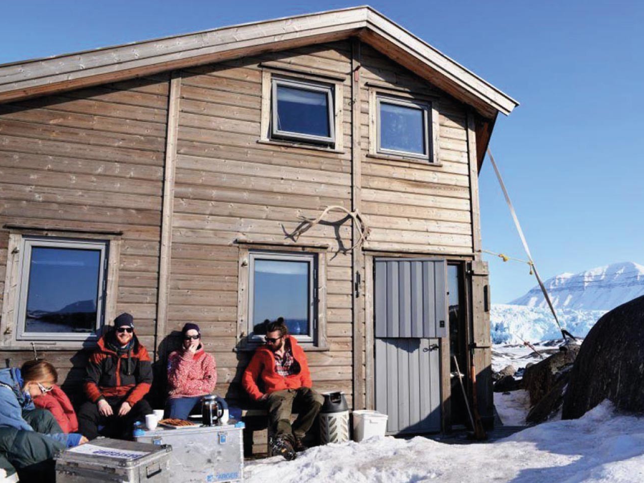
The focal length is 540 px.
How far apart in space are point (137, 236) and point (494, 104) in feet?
16.9

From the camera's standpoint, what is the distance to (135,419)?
5226 millimetres

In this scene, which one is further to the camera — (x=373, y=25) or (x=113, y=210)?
(x=373, y=25)

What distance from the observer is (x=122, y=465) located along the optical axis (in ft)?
11.6

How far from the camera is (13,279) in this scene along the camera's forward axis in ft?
18.1

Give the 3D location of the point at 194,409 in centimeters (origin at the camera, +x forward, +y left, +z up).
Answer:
(543, 129, -171)

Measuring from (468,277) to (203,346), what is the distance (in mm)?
3673

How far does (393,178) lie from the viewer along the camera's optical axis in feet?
23.7

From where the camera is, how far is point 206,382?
5.65m

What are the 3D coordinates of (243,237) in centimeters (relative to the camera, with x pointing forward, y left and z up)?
(639, 94, 5)

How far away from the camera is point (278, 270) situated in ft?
21.6

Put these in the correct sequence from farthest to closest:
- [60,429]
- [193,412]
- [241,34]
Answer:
[241,34] > [193,412] > [60,429]

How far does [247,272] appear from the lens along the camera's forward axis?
6.36m

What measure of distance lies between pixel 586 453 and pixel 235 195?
4.45 m

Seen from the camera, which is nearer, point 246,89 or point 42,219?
point 42,219

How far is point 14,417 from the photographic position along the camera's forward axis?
3909 millimetres

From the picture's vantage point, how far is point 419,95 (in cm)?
762

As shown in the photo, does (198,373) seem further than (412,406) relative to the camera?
No

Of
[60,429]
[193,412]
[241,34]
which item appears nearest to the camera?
[60,429]

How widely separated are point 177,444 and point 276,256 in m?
2.59

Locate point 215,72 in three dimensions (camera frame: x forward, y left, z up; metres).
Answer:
(6.67, 1.33, 2.10)

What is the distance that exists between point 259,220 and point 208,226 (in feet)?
2.07

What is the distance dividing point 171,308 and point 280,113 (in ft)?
9.29
